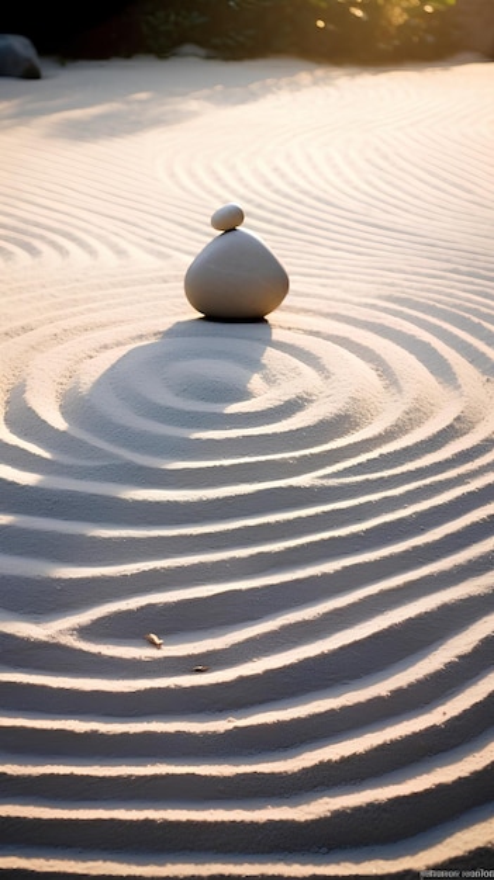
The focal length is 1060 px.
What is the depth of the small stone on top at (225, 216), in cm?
469.5
